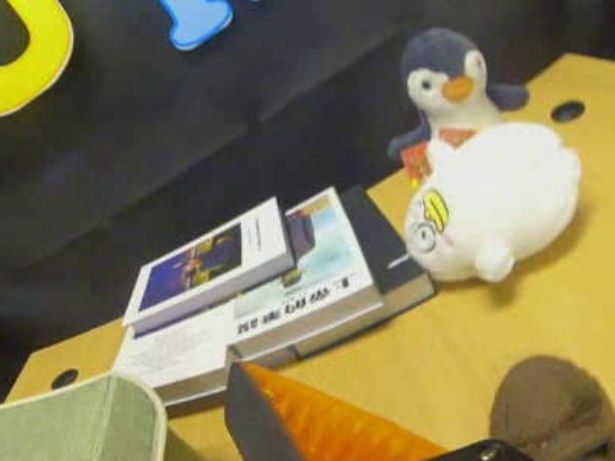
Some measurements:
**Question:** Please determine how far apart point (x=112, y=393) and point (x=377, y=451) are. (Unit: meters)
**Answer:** 0.306 m.

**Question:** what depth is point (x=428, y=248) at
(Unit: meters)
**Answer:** 0.506 m.

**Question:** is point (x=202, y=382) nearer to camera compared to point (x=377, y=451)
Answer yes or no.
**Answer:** No.

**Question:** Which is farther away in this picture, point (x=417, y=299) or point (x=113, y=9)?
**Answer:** Point (x=113, y=9).

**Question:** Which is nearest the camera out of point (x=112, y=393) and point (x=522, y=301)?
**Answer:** Point (x=112, y=393).

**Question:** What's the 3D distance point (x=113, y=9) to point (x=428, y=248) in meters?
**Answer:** 0.615 m.

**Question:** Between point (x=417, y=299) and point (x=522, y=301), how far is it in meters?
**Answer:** 0.119 m.

